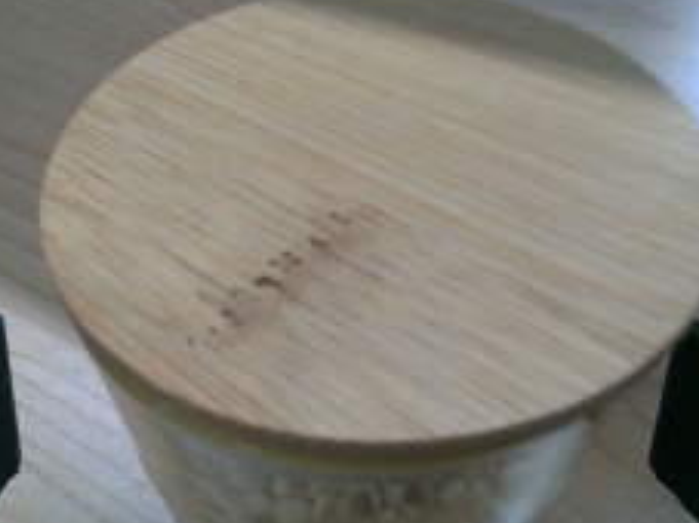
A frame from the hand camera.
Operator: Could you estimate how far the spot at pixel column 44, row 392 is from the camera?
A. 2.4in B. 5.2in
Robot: B
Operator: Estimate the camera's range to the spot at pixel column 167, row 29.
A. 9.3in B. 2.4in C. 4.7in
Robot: A
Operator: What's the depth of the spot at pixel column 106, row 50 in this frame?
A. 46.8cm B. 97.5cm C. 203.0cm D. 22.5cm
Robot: D
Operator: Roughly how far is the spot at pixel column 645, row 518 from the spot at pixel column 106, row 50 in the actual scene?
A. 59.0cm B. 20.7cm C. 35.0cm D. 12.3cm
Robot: B
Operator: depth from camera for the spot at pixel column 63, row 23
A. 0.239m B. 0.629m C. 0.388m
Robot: A
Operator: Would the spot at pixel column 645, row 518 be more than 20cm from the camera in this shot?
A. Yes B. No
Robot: B
